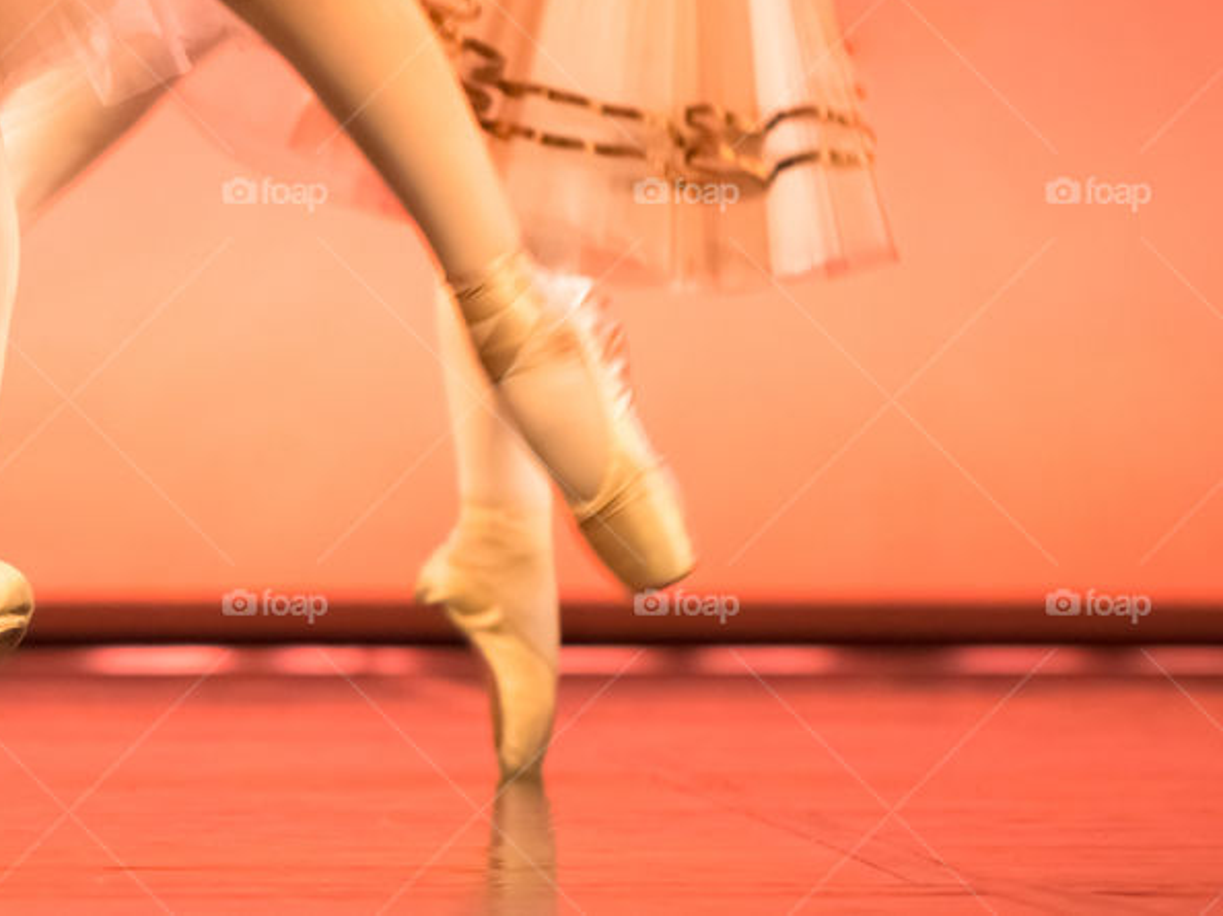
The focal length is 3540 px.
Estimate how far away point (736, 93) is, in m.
2.75
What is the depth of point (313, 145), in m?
2.61
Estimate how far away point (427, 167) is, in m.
2.18
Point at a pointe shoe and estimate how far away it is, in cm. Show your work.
Position in the image: (635, 468)
Opposite edges: (503, 258), (676, 579)
Apparent size = √((676 - 503)² + (579 - 258)²) = 365 px
True size ≈ 23.0 cm
Depth = focal length × true size / apparent size = 3540 × 23.0 / 365 = 223.1 cm
